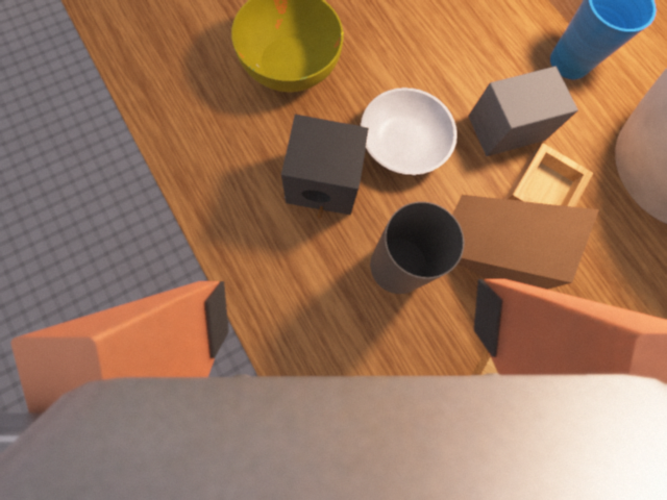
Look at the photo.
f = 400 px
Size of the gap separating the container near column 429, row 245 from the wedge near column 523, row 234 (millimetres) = 15
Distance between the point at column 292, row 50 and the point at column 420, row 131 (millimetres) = 207
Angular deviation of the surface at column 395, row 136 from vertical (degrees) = 90
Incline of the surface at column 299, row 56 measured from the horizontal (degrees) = 0
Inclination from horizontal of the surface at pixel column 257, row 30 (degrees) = 48
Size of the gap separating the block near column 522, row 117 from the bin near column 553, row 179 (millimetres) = 13
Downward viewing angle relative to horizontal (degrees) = 75
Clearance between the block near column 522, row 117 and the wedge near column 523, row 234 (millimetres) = 65
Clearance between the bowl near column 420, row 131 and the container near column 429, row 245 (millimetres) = 72
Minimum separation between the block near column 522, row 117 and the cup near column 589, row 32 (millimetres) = 60
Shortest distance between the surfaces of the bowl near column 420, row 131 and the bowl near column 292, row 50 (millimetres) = 62
